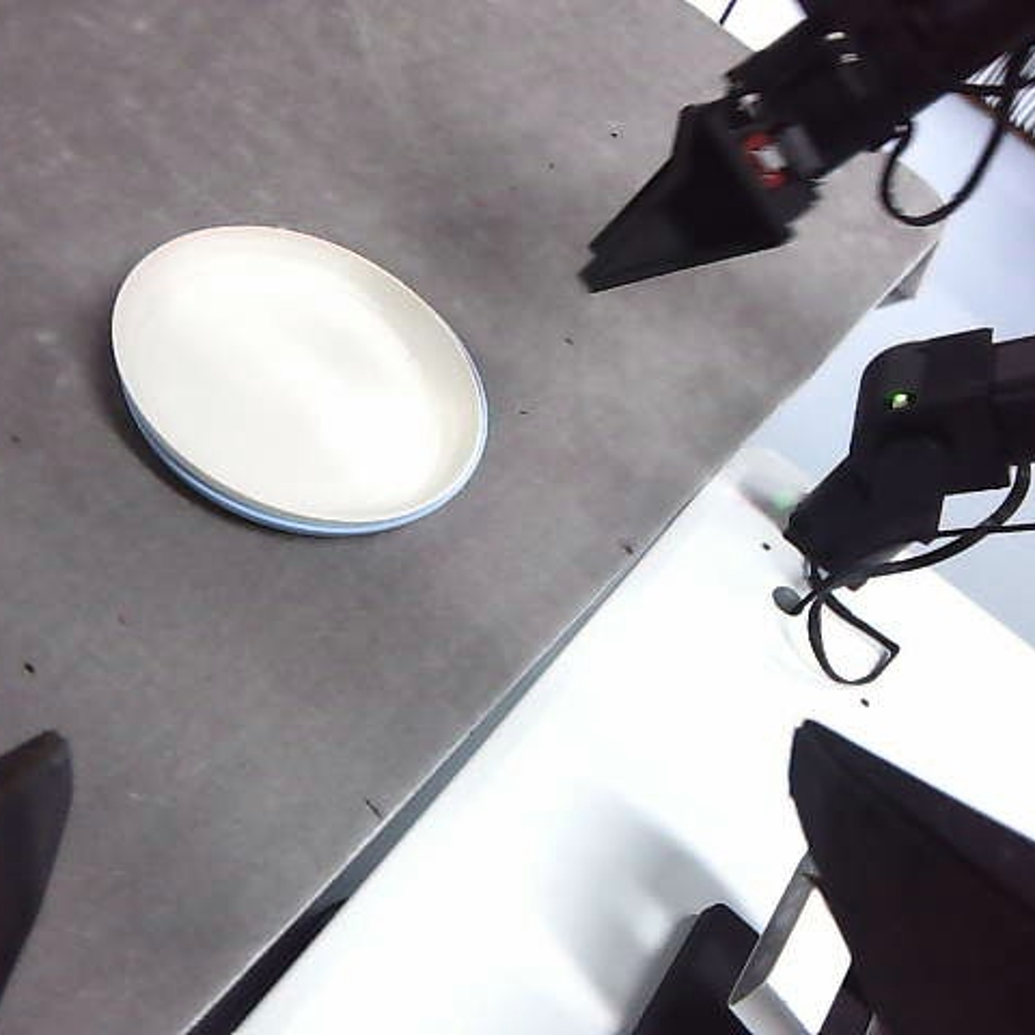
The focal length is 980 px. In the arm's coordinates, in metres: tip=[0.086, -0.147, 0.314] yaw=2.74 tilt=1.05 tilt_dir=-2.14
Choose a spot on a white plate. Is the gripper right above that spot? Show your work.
White plate: at (292, 378)
Going straight down, the gripper lands: below the picture
Offset right in the picture: about -0.004 m
Offset up in the picture: about 0.347 m
Picture right, in the arm's axes = (cos(yaw), sin(yaw)) = (cos(2.74), sin(2.74)) = (-0.920, 0.391)
Picture up, in the arm's axes = (-sin(yaw), cos(yaw)) = (-0.391, -0.920)
Move = offset right * picture right + offset up * picture up = -0.004 * (-0.920, 0.391) + 0.347 * (-0.391, -0.920) = (-0.132, -0.321) m
New position = tip + move = (0.086, -0.147) + (-0.132, -0.321) = (-0.046, -0.468) m
Length of the move = sqrt((-0.132)^2 + (-0.321)^2) = 0.347 m
Lined up (within 0.02 m)? 0.347 >= 0.02, so no
